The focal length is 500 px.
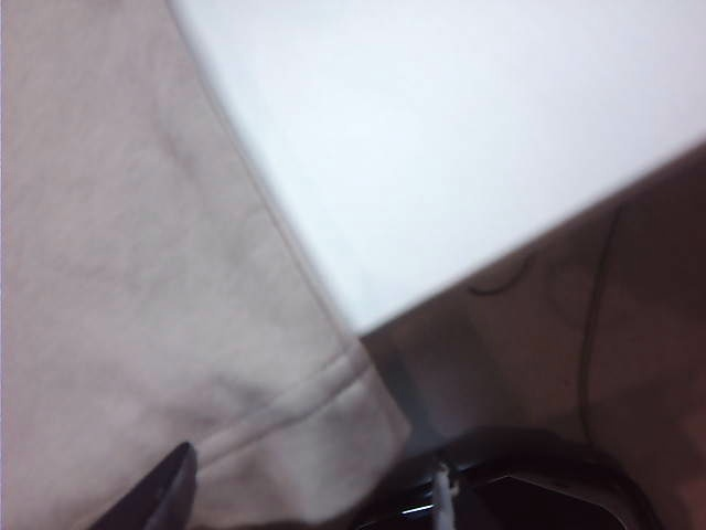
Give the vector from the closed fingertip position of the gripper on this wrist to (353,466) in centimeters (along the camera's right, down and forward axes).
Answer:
(0.8, 0.3, 0.4)

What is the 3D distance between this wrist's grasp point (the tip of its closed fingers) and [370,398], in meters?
0.016

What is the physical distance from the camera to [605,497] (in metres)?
0.719

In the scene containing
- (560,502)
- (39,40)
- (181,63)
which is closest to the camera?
(181,63)

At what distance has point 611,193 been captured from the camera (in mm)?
84

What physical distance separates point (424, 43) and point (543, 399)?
32.97 inches

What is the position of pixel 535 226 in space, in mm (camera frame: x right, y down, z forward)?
(31, -6, 89)

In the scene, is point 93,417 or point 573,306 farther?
point 573,306

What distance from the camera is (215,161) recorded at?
11.7cm

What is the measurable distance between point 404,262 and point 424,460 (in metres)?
0.903

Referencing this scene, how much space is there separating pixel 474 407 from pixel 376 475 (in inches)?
32.79

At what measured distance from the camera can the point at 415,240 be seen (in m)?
0.098

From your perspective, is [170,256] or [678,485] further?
[678,485]

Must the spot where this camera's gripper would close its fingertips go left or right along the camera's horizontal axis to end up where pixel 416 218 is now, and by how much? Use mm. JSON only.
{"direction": "right", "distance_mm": 20}

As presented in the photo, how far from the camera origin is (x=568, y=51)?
8.6cm

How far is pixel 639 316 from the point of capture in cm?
77.4

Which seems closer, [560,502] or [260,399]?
[260,399]

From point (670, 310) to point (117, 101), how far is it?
82.7cm

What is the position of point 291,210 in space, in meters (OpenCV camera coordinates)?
(-0.015, -0.012, 0.110)

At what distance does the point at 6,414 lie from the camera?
0.503 feet

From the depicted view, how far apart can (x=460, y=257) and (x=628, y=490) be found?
83.5 cm

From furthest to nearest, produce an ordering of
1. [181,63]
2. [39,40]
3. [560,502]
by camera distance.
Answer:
[560,502] > [39,40] > [181,63]

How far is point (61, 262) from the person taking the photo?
0.465ft

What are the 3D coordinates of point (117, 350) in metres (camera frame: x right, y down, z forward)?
(-0.063, 0.023, 0.130)

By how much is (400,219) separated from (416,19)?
0.039 metres

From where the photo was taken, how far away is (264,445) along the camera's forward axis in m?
0.106

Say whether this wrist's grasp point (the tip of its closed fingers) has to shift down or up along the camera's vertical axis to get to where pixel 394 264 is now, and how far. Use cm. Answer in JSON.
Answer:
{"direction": "up", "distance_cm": 3.7}
